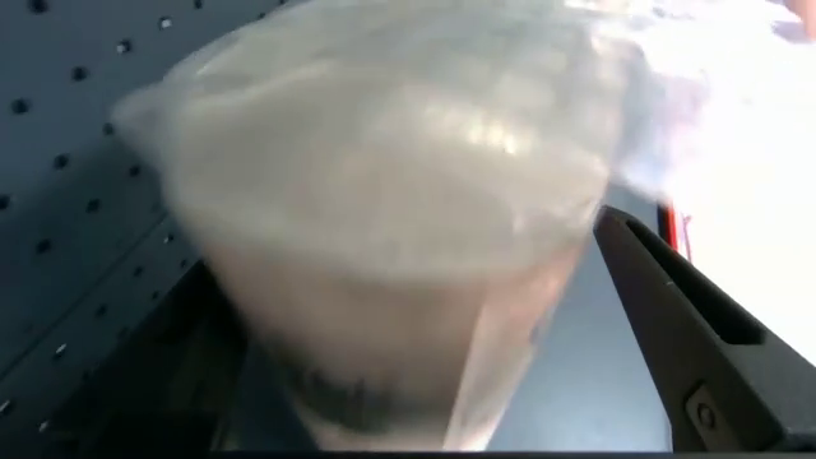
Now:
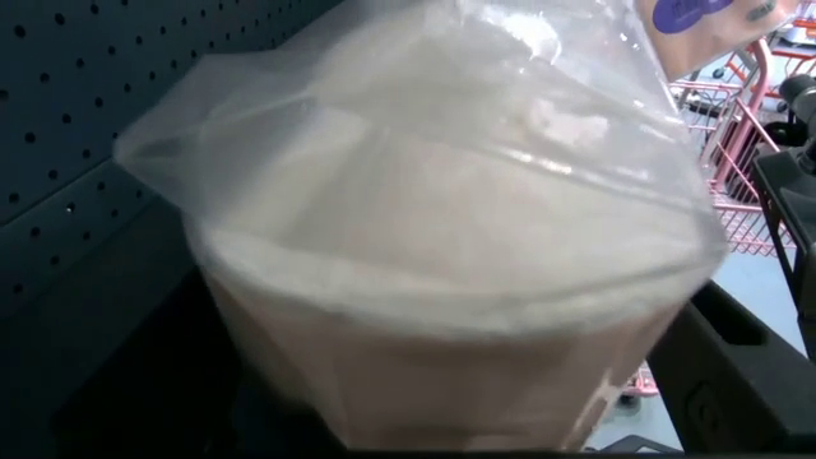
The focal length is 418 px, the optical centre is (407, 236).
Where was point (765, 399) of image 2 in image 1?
on the gripper
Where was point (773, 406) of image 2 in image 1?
on the gripper
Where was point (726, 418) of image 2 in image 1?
on the gripper
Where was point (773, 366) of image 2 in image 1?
on the gripper
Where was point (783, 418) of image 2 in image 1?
on the gripper
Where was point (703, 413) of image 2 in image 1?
on the gripper
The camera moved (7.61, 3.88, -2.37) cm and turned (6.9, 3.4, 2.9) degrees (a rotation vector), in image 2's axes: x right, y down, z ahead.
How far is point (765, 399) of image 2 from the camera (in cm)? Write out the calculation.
Match in image 1: it moves with the camera, so can't triangulate
Depth ~ 6.6 cm
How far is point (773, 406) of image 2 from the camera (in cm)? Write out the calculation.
Match in image 1: it moves with the camera, so can't triangulate
Depth ~ 6.5 cm
